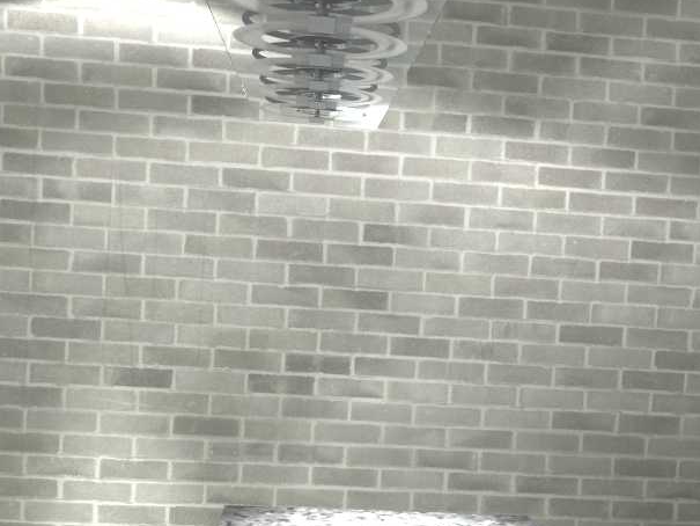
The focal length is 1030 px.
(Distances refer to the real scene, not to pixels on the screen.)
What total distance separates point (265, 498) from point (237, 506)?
1045 mm

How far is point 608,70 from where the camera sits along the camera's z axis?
402cm

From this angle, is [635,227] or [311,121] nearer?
[311,121]

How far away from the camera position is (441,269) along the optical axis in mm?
4007

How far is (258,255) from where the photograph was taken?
13.1 feet

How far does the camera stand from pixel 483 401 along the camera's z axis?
4.02m

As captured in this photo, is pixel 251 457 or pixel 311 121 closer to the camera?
pixel 311 121

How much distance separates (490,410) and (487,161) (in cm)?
98

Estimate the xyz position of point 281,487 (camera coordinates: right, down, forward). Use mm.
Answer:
(-266, 874, 3995)

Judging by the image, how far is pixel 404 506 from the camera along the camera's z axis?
402 cm

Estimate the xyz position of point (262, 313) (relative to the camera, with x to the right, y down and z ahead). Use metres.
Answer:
(-0.34, 0.20, 3.98)

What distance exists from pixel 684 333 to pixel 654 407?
322mm

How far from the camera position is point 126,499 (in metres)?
3.98

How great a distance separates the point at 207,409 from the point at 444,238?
113 cm

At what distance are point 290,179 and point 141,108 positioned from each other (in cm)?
61

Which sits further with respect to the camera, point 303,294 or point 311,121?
point 303,294

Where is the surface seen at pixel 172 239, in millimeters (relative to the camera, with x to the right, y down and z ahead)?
(-671, -89, 3966)

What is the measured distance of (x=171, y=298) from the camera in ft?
13.0

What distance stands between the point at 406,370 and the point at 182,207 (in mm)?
1064

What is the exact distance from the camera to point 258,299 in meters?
3.98

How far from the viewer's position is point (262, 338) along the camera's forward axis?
399 cm
